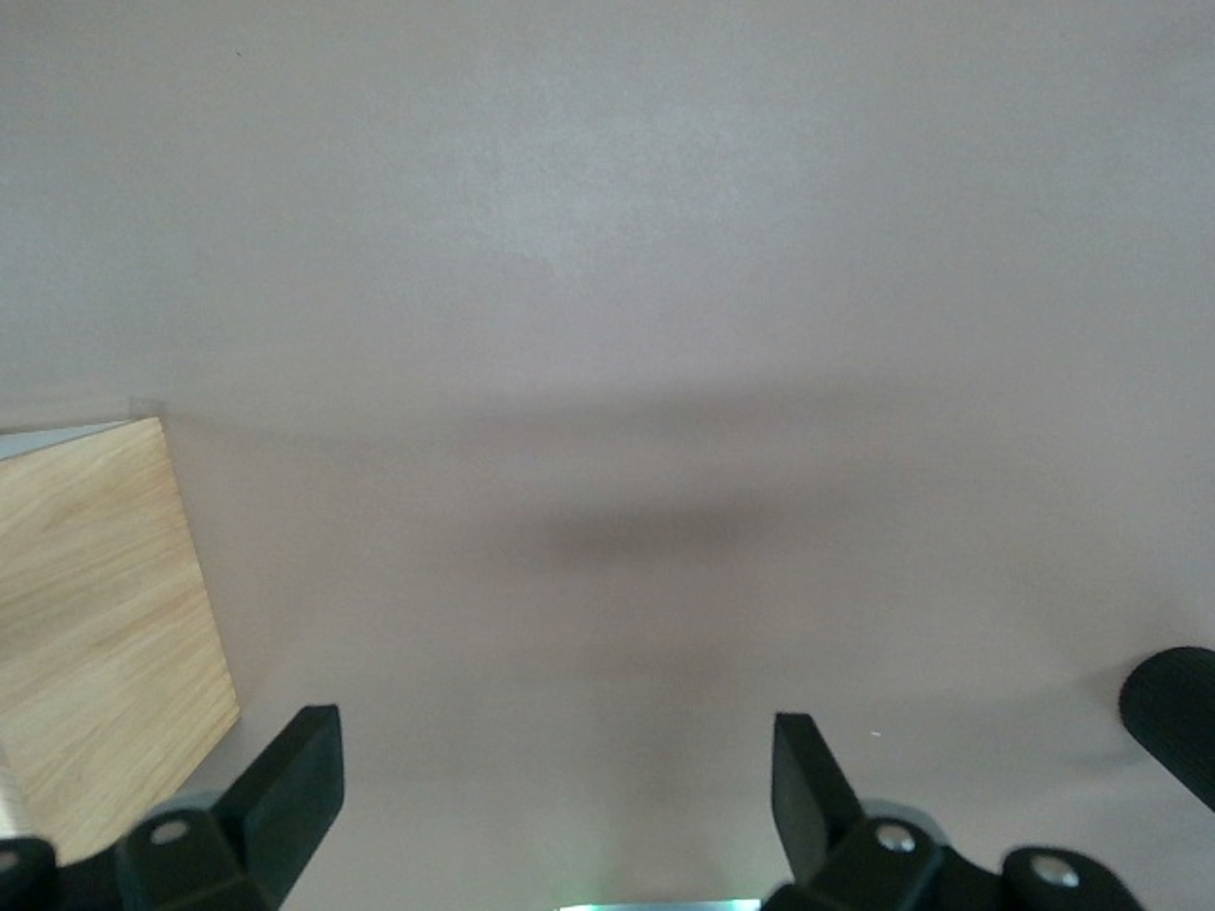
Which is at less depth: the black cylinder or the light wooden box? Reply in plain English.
Of the black cylinder and the light wooden box, the camera is closer to the light wooden box.

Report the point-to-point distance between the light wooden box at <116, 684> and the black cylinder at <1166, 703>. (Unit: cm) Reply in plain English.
Straight-line distance, the light wooden box at <116, 684> to the black cylinder at <1166, 703>: 72.6 cm.

